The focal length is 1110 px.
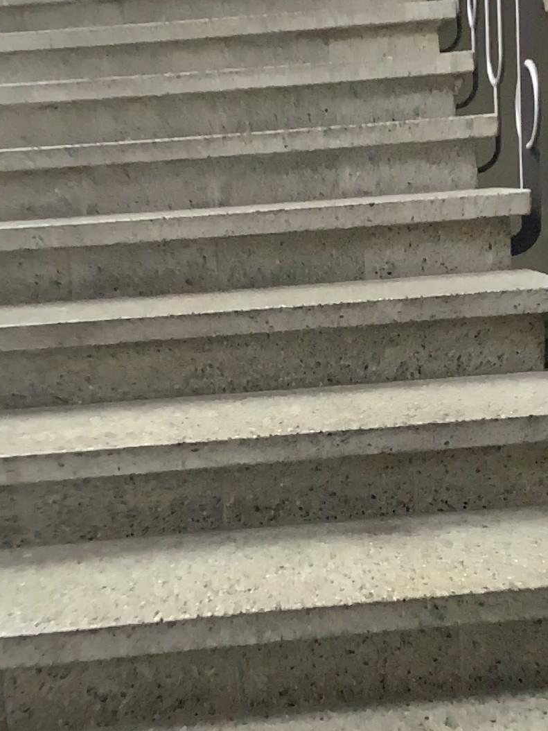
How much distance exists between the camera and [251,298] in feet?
6.59

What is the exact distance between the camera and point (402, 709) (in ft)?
4.85

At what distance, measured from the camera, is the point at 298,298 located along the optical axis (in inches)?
78.3

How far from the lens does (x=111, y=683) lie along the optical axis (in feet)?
4.83

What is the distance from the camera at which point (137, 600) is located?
1.51m

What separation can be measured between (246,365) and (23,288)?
550mm

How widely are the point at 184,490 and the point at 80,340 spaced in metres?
0.41

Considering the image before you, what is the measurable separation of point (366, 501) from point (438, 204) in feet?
2.57

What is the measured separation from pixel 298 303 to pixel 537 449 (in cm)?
50

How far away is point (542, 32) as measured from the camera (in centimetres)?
215

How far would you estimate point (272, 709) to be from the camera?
1.49 meters

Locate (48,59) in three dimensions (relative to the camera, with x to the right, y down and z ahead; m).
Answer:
(-0.62, -0.84, 3.04)

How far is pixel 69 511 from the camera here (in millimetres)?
1750

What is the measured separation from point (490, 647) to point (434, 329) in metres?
0.67

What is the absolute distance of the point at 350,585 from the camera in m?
1.50

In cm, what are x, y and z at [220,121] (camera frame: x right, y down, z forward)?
(-13, -60, 272)

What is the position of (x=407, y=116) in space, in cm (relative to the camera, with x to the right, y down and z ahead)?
(32, -60, 267)
